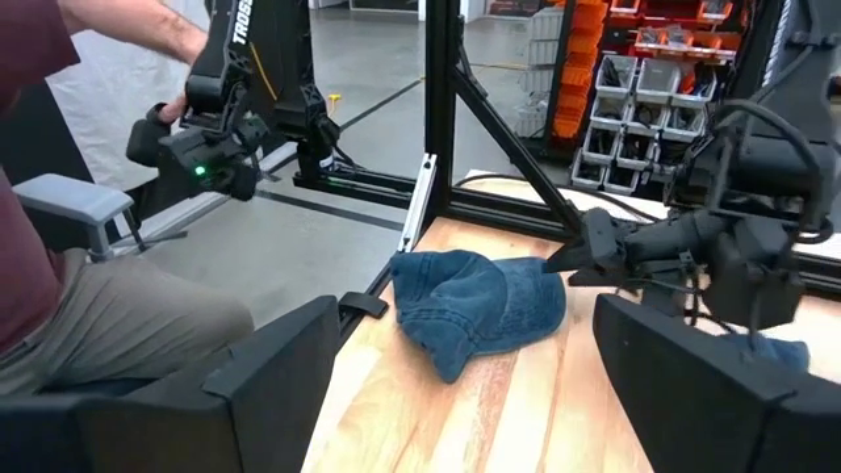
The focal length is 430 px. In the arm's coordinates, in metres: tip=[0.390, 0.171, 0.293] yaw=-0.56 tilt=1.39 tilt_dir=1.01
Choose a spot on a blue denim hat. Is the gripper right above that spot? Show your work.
Blue denim hat: at (480, 306)
Where the gripper would land: below the picture
Error right in the picture ≈ 0.048 m
Error up in the picture ≈ 0.266 m
Picture right, in the arm's axes = (cos(yaw), sin(yaw)) = (cos(-0.56), sin(-0.56)) = (0.847, -0.531)
Picture up, in the arm's axes = (-sin(yaw), cos(yaw)) = (0.531, 0.847)
Move = error right × picture right + error up × picture up = 0.048 × (0.847, -0.531) + 0.266 × (0.531, 0.847) = (0.182, 0.200) m
Target = tip + move = (0.390, 0.171) + (0.182, 0.200) = (0.572, 0.371) m
Length of the move = √(0.182² + 0.200²) = 0.270 m
Lined up (within 0.02 m)? 0.270 ≥ 0.02, so no
